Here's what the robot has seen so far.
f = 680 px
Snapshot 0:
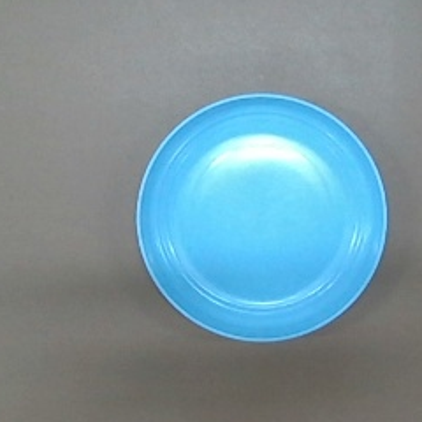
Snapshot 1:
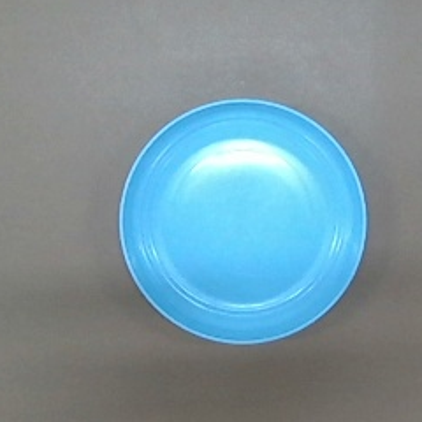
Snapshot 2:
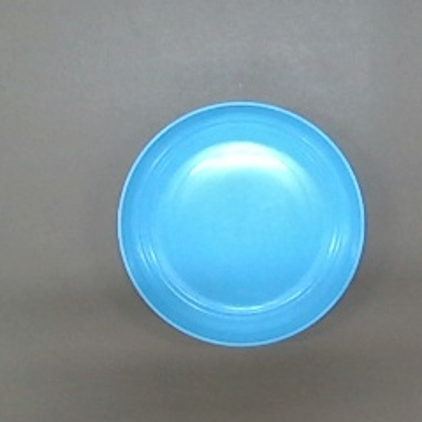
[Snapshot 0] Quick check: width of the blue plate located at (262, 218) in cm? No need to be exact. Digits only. 20
